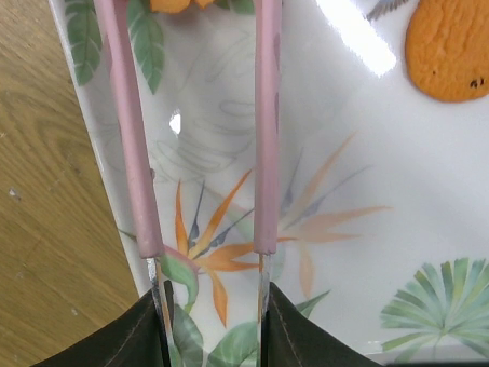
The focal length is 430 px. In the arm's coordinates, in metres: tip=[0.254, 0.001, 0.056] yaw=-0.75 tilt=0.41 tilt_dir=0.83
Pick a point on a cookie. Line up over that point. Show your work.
Cookie: pixel (471, 30)
Where the gripper would land: (218, 240)
Error right in the picture ≈ 0.085 m
Error up in the picture ≈ 0.082 m
Picture right, in the arm's axes = (cos(yaw), sin(yaw)) = (cos(-0.75), sin(-0.75)) = (0.732, -0.682)
Picture up, in the arm's axes = (-sin(yaw), cos(yaw)) = (0.682, 0.732)
Move = error right × picture right + error up × picture up = 0.085 × (0.732, -0.682) + 0.082 × (0.682, 0.732) = (0.118, 0.002) m
Target = tip + move = (0.254, 0.001) + (0.118, 0.002) = (0.372, 0.003) m
Distance to move = √(0.118² + 0.002²) = 0.118 m
Lined up before the move (within 0.02 m)? 0.118 ≥ 0.02, so no
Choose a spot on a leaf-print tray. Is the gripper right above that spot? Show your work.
Leaf-print tray: pixel (428, 212)
Where the gripper would land: (218, 240)
Error right in the picture ≈ 0.087 m
Error up in the picture ≈ 0.014 m
Picture right, in the arm's axes = (cos(yaw), sin(yaw)) = (cos(-0.75), sin(-0.75)) = (0.732, -0.682)
Picture up, in the arm's axes = (-sin(yaw), cos(yaw)) = (0.682, 0.732)
Move = error right × picture right + error up × picture up = 0.087 × (0.732, -0.682) + 0.014 × (0.682, 0.732) = (0.073, -0.049) m
Target = tip + move = (0.254, 0.001) + (0.073, -0.049) = (0.327, -0.048) m
Distance to move = √(0.073² + (-0.049)²) = 0.088 m
Lined up (within 0.02 m)? 0.088 ≥ 0.02, so no
